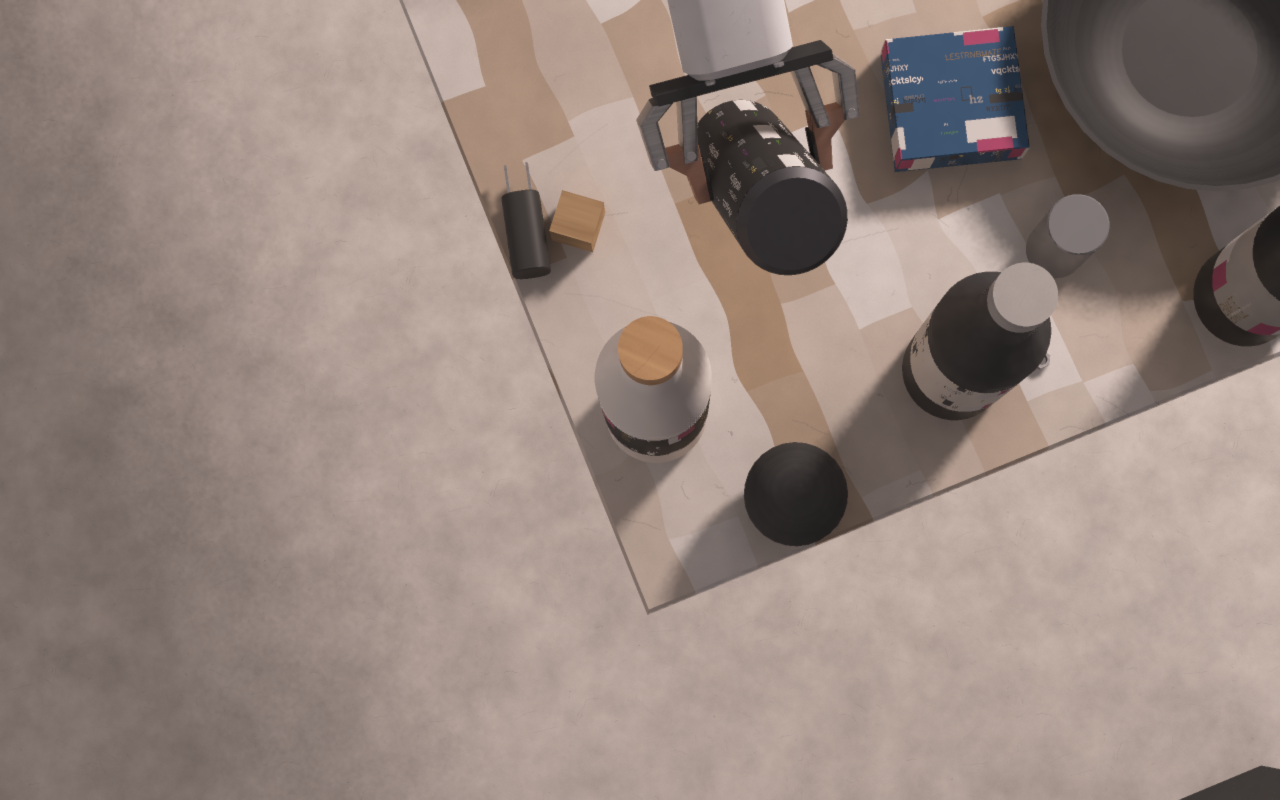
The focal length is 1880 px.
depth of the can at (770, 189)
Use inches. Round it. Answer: The depth of the can at (770, 189) is 34 inches.
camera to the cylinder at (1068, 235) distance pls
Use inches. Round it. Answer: From the lens, the cylinder at (1068, 235) is about 41 inches away.
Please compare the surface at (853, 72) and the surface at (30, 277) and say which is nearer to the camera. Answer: Of the surface at (853, 72) and the surface at (30, 277), the lower depth value goes to the surface at (853, 72).
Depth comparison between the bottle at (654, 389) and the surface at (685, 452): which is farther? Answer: From the camera's viewpoint, the farther of the bottle at (654, 389) and the surface at (685, 452) is the surface at (685, 452).
